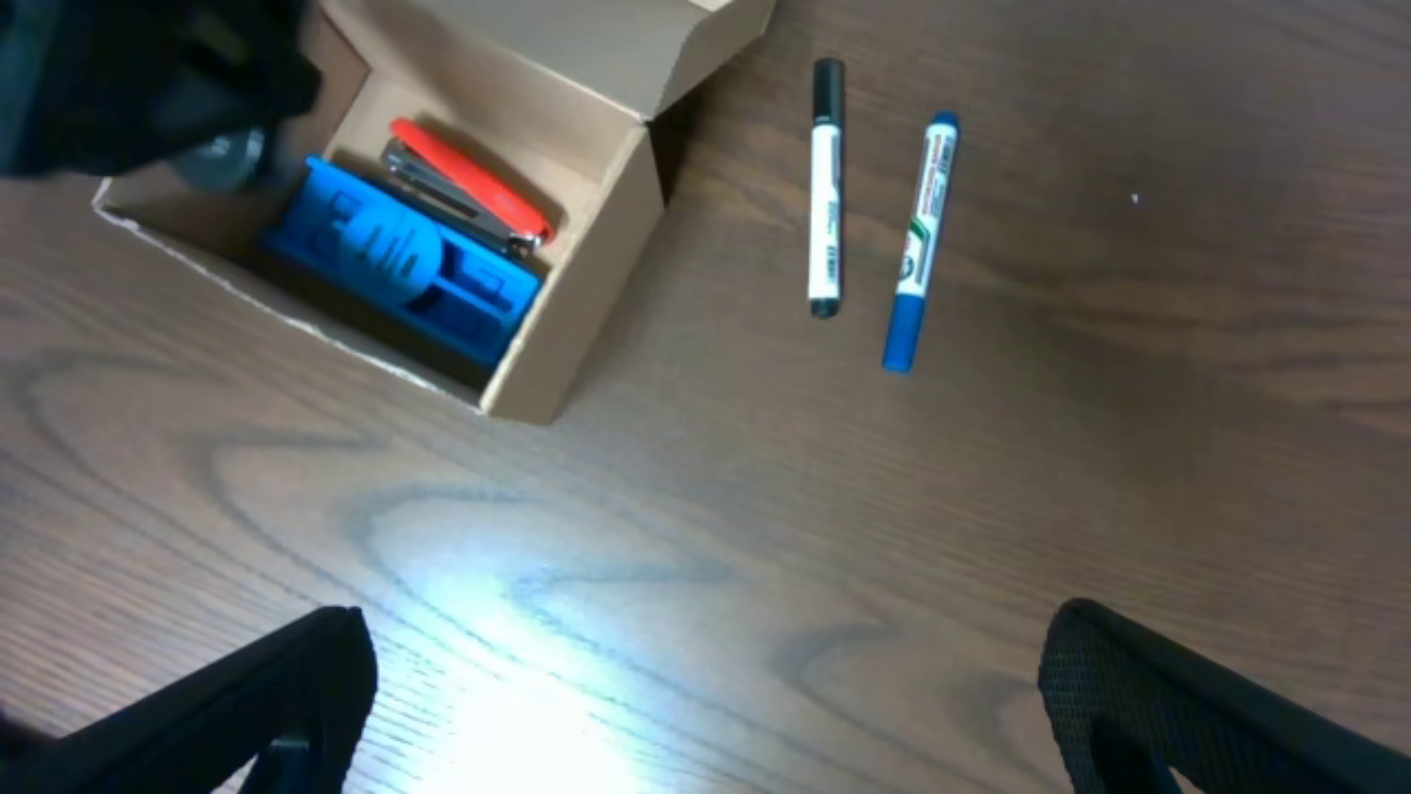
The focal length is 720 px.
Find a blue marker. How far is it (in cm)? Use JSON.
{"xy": [942, 133], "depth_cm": 37.1}
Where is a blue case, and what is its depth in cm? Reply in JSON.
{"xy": [349, 232], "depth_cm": 36.1}
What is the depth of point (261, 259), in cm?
37.9
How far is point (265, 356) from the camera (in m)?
0.39
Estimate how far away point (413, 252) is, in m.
0.36
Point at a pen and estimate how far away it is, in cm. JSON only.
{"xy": [825, 212], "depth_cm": 36.8}
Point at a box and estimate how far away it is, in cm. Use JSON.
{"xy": [536, 78], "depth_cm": 30.0}
